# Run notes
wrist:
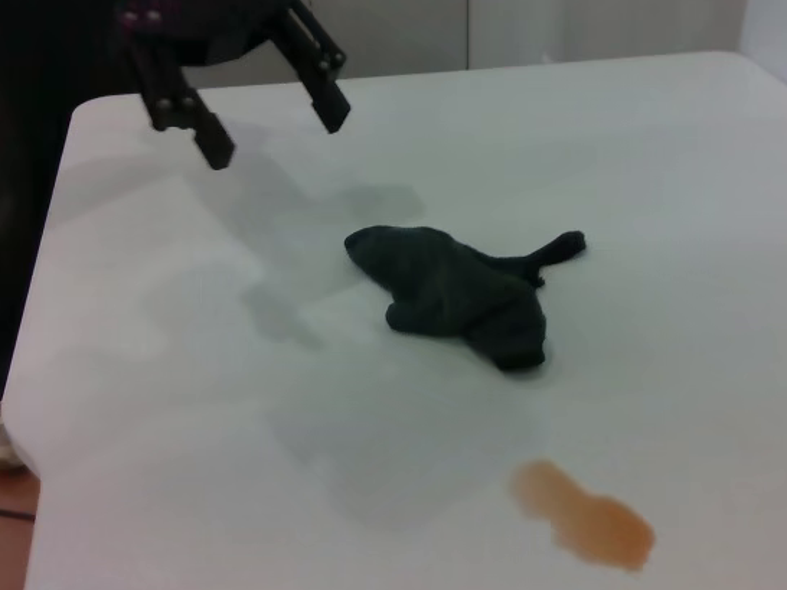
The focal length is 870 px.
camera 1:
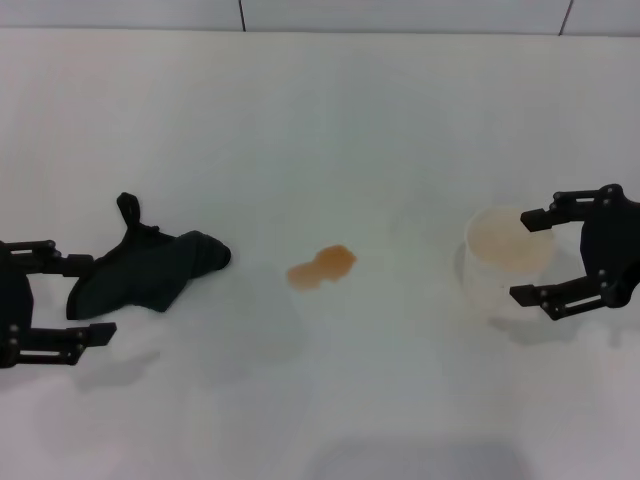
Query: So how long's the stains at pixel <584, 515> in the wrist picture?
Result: approximately 6.6 cm
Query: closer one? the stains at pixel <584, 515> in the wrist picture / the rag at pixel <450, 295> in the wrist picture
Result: the stains
